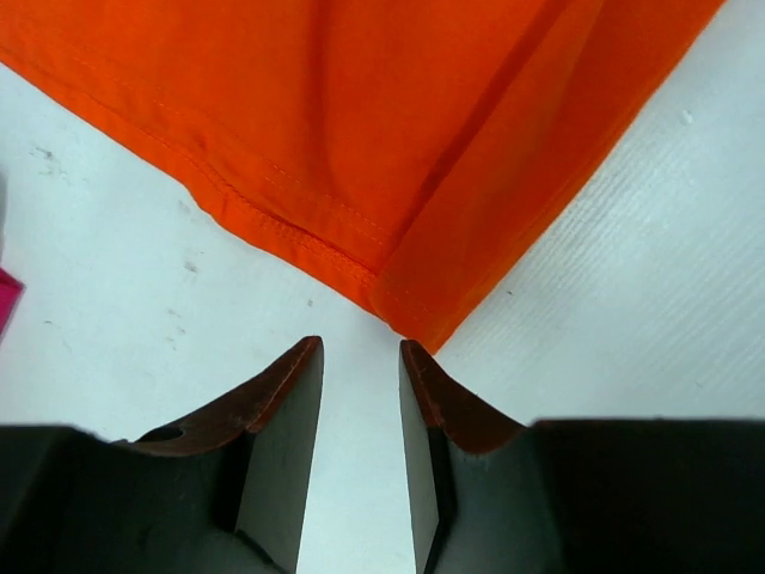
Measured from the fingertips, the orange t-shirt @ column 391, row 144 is 3.3 in away.
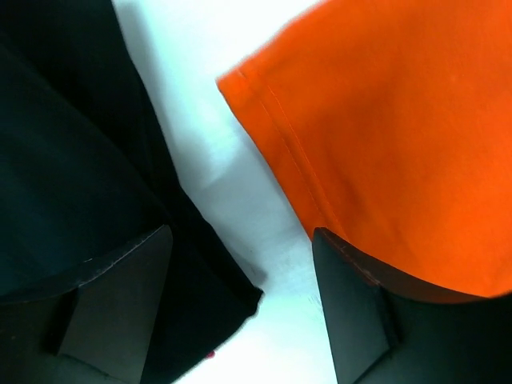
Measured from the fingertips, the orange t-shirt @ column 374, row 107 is 3.2 in away.
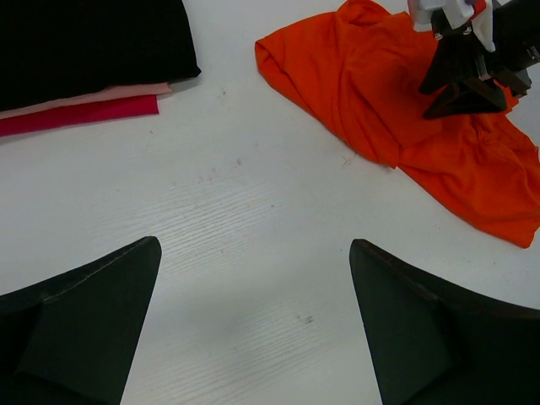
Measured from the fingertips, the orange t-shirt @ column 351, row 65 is 11.9 in away.
